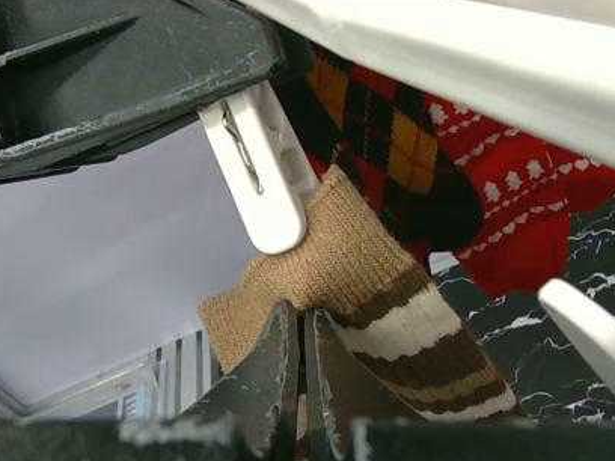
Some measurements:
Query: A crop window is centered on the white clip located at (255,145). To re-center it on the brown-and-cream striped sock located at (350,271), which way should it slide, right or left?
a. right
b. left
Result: a.
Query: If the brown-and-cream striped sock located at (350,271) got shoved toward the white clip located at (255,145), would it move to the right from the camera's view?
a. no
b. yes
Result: a.
